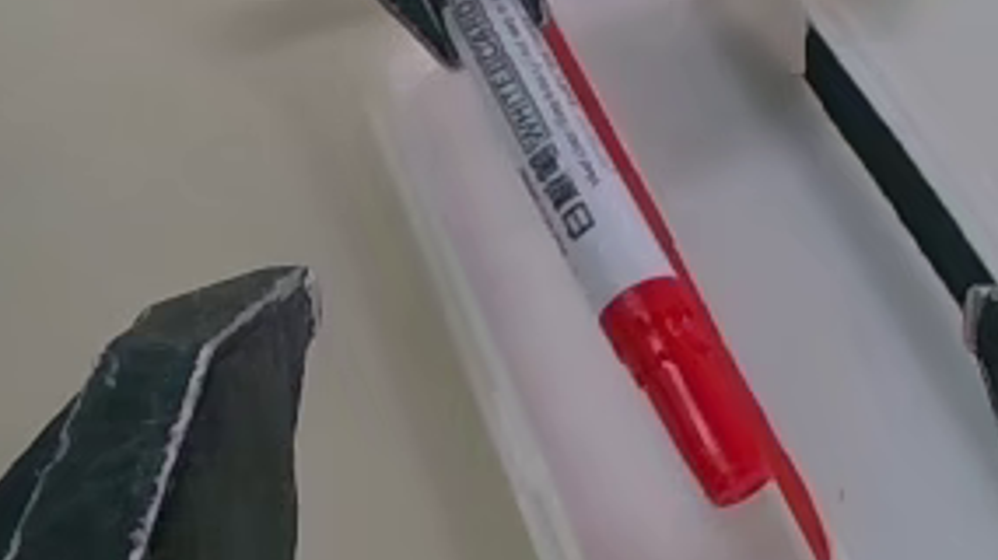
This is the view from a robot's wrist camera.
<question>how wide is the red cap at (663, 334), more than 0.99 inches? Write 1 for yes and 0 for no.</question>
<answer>0</answer>
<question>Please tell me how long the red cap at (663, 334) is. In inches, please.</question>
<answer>1.3</answer>
